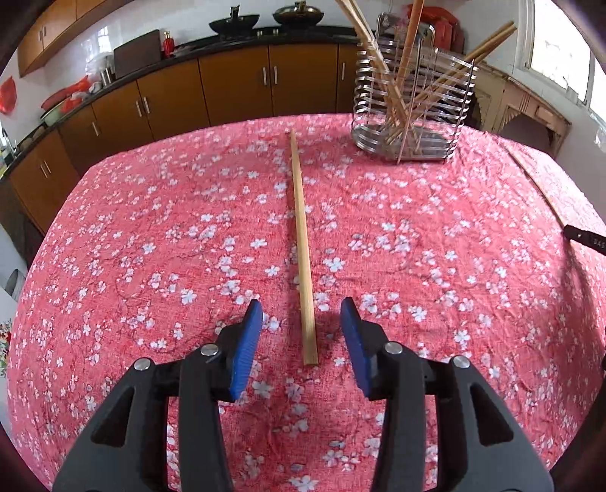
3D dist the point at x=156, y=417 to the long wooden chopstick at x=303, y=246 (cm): 12.2
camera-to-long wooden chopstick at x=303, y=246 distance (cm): 14.6
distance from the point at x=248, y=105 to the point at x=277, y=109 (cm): 16.1
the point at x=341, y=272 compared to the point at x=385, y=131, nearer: point at x=341, y=272
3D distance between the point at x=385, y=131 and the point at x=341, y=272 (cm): 16.8
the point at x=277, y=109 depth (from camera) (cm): 114.0
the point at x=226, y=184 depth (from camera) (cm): 19.9
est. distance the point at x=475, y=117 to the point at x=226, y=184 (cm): 122.3
